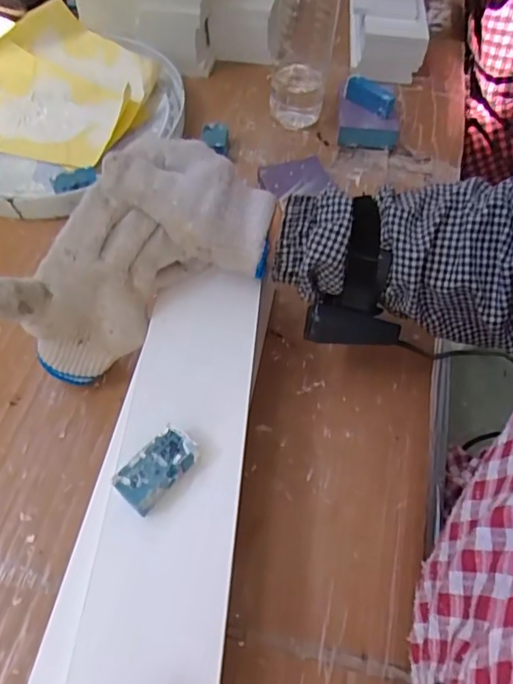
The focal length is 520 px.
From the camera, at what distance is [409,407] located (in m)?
0.45

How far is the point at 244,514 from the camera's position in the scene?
0.41 meters

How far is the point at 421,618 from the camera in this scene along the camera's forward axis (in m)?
0.31

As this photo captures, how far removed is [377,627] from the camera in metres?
0.37

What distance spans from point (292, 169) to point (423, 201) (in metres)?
0.23

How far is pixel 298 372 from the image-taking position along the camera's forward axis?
1.536ft

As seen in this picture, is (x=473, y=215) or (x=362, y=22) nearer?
(x=473, y=215)

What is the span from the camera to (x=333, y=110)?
25.64 inches

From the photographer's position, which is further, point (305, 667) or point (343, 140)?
point (343, 140)

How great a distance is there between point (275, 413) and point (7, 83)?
553mm

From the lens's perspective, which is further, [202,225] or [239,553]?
[239,553]

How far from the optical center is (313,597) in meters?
0.38

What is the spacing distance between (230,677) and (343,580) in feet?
0.32

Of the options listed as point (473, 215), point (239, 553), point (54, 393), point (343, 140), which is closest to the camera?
point (473, 215)

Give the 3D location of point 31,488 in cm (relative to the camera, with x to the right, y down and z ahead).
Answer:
(-17.8, 11.6, 42.4)

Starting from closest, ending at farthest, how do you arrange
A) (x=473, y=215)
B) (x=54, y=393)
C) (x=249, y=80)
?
(x=473, y=215)
(x=54, y=393)
(x=249, y=80)

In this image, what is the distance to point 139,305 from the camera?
393 millimetres

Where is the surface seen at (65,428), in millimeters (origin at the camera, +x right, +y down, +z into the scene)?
(-161, 73, 450)

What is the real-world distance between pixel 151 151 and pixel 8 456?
0.27m

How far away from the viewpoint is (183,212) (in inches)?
13.71

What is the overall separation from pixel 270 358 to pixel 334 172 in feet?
0.85

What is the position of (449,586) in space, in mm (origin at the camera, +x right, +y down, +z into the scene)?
(97, 122, 263)

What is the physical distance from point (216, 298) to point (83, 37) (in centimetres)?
51.4
